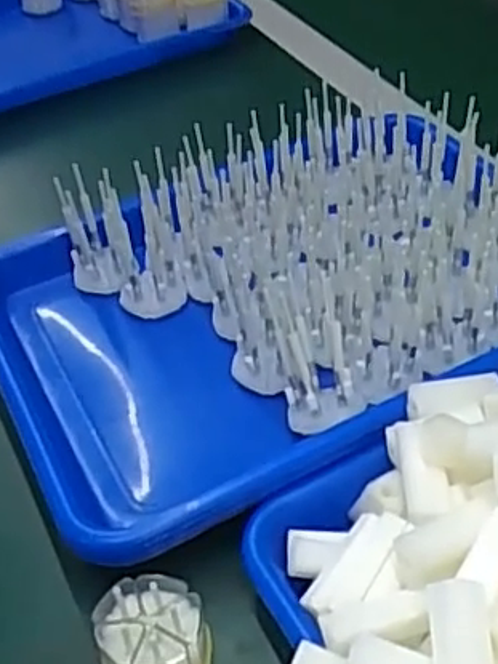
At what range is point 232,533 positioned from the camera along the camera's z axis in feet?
1.352

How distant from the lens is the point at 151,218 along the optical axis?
53.1 centimetres

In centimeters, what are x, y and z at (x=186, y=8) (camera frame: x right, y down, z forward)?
(-5.6, -29.3, 82.0)

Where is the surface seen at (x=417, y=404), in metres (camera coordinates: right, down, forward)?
(0.079, 0.033, 0.427)

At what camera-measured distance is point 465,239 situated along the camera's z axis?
0.535 m

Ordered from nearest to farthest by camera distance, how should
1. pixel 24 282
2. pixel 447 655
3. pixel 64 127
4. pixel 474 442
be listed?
1. pixel 447 655
2. pixel 474 442
3. pixel 24 282
4. pixel 64 127

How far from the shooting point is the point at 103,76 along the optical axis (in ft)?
2.664

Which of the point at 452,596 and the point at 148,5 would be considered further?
the point at 148,5

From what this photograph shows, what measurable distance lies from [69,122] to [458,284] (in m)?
0.377

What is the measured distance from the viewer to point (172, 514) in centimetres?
40.3

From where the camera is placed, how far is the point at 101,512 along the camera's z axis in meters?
0.414

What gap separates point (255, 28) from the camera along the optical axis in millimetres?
855

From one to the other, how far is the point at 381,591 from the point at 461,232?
24.9 cm

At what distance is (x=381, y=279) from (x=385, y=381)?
0.246 feet

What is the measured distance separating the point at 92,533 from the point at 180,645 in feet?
0.281

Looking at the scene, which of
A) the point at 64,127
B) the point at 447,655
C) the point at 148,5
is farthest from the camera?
the point at 148,5

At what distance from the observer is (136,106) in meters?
0.760

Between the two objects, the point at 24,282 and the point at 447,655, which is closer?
the point at 447,655

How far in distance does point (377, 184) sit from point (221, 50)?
31.3 cm

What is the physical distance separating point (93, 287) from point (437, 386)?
0.235 metres

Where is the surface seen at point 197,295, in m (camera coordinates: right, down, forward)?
(-0.030, -0.022, 0.543)

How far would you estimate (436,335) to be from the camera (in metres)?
0.481
